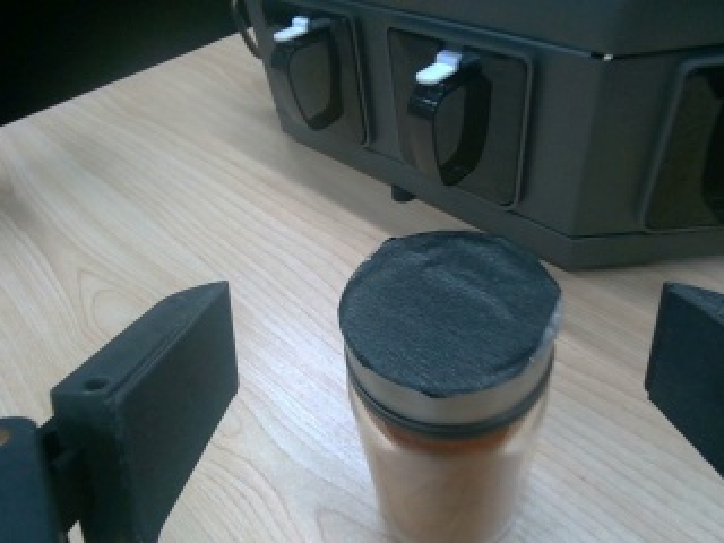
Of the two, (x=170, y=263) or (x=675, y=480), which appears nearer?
(x=675, y=480)

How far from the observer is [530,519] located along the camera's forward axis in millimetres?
185

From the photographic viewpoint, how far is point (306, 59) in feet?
0.979

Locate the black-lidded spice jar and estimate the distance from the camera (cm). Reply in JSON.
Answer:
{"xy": [444, 383], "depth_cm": 11.3}

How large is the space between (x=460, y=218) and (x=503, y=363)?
7.97 inches

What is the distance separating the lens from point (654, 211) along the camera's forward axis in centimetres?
22.0

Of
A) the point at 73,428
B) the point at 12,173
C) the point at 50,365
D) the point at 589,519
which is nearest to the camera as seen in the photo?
the point at 73,428

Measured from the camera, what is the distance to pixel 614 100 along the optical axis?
186 mm

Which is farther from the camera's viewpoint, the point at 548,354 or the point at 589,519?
the point at 589,519

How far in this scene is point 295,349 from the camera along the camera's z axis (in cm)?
25.6

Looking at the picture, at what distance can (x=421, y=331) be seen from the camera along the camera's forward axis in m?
0.125

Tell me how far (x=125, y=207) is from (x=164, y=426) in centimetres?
34.6

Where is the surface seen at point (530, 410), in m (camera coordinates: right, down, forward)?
(0.044, 0.036, 0.126)

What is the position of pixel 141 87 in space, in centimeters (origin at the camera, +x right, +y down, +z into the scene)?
(-24.6, -20.7, 56.8)

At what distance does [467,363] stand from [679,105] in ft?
0.490

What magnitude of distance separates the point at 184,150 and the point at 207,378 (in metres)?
0.390

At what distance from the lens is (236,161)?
0.408 m

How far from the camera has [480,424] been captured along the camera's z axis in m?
0.119
